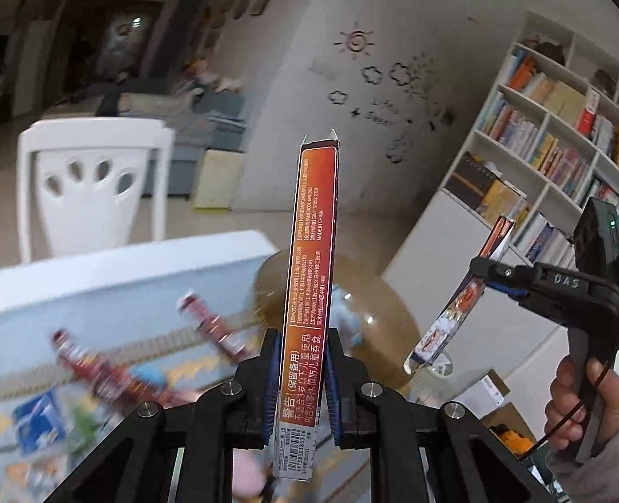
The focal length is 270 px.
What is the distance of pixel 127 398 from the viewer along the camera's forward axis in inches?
7.51

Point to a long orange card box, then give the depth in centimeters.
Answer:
[309,281], 10.7 centimeters

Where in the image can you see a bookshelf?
[547, 148]

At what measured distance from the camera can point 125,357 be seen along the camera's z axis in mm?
248

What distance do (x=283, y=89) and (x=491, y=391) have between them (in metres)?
2.23

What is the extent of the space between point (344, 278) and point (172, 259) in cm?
29.0

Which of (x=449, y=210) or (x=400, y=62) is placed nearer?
(x=449, y=210)

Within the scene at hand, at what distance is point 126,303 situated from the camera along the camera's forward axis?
303 mm

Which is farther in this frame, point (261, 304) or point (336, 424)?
point (261, 304)

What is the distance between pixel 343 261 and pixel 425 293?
118.1 cm

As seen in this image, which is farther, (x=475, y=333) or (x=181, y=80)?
(x=181, y=80)

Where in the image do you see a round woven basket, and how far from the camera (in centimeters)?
(387, 308), 44.6 centimeters

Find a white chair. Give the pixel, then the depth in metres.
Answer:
(89, 189), 0.426 metres

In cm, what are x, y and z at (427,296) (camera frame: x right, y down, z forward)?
(68.2, 25.1, 145.8)

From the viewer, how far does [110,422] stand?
7.15 inches

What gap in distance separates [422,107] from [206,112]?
218.8 centimetres

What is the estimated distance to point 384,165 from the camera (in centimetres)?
278.3

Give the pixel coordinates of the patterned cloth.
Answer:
(0, 348)

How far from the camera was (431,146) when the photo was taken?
9.956 feet

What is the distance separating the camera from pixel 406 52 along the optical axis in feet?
6.27

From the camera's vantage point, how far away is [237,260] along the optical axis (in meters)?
0.47

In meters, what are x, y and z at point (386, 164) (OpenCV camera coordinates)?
(0.839, -0.955, 2.801)

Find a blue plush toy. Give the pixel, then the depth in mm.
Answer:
(347, 317), 327 mm
